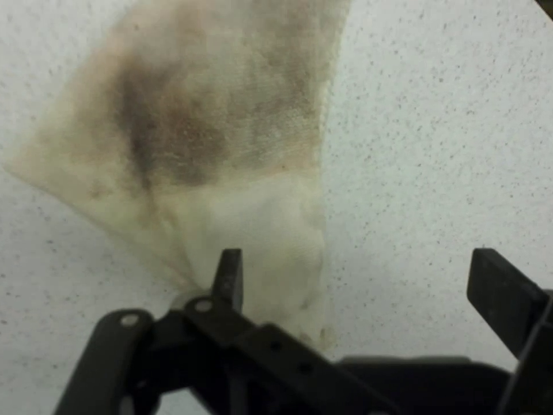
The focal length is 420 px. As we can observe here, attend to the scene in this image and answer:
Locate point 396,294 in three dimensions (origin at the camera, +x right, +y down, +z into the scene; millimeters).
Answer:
(88, 64, 311)

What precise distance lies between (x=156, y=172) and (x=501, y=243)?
10.19 inches

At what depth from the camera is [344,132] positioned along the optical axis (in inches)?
9.80

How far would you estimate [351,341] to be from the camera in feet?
1.04

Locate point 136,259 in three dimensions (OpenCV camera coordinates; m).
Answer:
(-0.080, 0.029, 0.240)

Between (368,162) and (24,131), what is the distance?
18.7 centimetres

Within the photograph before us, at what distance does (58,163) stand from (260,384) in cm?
17.0

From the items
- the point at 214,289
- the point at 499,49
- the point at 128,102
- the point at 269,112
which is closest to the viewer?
the point at 214,289

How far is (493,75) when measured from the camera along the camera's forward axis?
265 mm

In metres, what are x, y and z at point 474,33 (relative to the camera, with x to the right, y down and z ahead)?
(0.117, -0.103, 0.250)

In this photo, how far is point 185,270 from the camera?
0.819ft

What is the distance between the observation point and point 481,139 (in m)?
0.28

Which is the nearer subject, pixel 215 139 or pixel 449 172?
pixel 215 139

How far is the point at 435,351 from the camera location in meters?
0.35

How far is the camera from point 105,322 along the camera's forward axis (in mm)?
107

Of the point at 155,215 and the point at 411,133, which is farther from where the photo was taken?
the point at 411,133

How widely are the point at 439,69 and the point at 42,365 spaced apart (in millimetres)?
293

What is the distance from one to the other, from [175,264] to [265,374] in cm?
17.3

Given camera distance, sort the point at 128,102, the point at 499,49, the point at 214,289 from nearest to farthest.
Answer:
1. the point at 214,289
2. the point at 128,102
3. the point at 499,49

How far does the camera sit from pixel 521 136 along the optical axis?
0.950ft

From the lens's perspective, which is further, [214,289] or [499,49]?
[499,49]

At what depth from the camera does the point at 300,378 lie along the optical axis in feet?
0.27

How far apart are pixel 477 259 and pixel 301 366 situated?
99 mm
